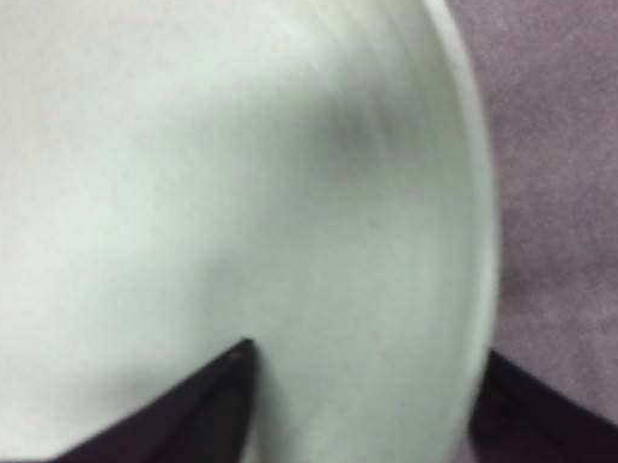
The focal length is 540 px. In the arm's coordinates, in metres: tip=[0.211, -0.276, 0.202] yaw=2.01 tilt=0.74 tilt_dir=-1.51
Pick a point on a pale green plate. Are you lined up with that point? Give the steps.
Pale green plate: pixel (223, 148)
Where the gripper would land, going straight down: (356, 354)
Error right in the picture: about -0.027 m
Error up in the picture: about 0.050 m
Picture right, in the arm's axes = (cos(yaw), sin(yaw)) = (cos(2.01), sin(2.01)) = (-0.425, 0.905)
Picture up, in the arm's axes = (-sin(yaw), cos(yaw)) = (-0.905, -0.425)
Move = error right * picture right + error up * picture up = -0.027 * (-0.425, 0.905) + 0.050 * (-0.905, -0.425) = (-0.034, -0.046) m
New position = tip + move = (0.211, -0.276) + (-0.034, -0.046) = (0.177, -0.322) m
Distance to move = sqrt((-0.034)^2 + (-0.046)^2) = 0.057 m
Lined up (within 0.02 m)? 0.057 >= 0.02, so no
